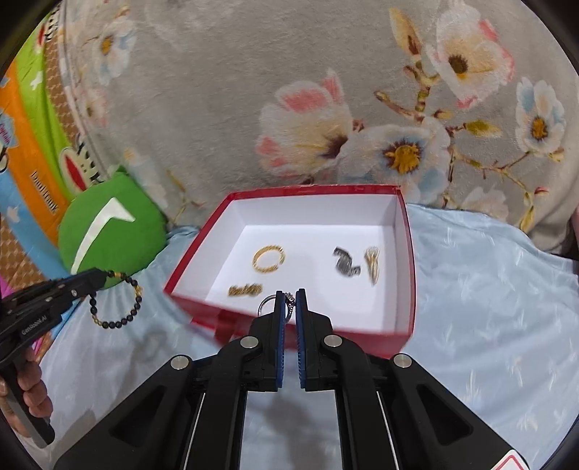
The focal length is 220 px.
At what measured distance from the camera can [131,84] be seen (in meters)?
0.281

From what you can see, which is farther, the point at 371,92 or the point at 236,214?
the point at 236,214

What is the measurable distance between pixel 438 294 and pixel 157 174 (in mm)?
620

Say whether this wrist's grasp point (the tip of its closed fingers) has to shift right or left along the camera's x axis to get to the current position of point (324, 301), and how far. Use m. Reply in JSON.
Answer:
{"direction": "right", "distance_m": 0.047}

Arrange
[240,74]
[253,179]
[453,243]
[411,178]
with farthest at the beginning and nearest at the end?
[253,179], [411,178], [453,243], [240,74]

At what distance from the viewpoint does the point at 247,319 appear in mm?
241

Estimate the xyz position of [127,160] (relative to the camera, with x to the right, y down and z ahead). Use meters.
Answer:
(-0.411, -0.209, 0.427)

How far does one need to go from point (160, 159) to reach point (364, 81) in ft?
1.428

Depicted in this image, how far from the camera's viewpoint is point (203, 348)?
0.290m

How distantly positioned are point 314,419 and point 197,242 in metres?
0.318

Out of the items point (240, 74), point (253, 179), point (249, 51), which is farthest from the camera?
point (253, 179)

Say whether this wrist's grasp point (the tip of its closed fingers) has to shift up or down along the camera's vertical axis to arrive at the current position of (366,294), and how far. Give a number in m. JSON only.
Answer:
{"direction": "down", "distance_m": 0.038}

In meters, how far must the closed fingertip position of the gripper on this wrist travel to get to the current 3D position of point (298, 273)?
0.236

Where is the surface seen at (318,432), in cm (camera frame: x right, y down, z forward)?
(3.0, 20.6, 17.8)

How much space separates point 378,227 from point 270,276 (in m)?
0.214

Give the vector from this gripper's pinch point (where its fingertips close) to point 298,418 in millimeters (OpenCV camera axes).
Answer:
(7, 161, 68)

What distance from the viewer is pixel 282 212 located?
1.434ft

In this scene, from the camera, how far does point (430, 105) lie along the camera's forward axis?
0.792ft

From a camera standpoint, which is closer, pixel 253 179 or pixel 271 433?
pixel 271 433

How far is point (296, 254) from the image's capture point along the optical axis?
39.6 centimetres

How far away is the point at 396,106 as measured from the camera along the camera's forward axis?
26.5 centimetres

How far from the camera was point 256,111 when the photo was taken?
32.0 cm

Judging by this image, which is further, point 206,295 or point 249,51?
point 206,295

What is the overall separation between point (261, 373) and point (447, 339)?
29.1 cm

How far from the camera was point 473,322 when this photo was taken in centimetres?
23.4

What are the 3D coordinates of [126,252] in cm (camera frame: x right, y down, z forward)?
(-42.2, 2.5, 46.2)

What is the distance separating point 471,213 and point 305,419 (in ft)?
1.548
